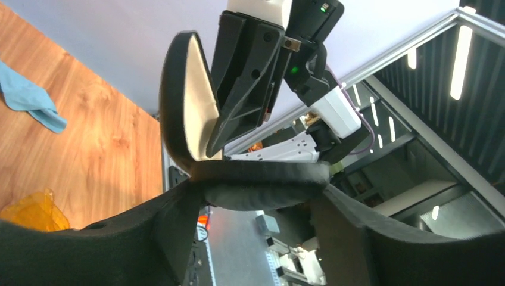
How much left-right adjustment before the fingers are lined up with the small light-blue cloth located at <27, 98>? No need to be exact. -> 33 cm left
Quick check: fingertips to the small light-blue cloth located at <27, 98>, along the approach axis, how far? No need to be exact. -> about 20 cm
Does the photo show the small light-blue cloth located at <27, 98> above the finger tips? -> yes
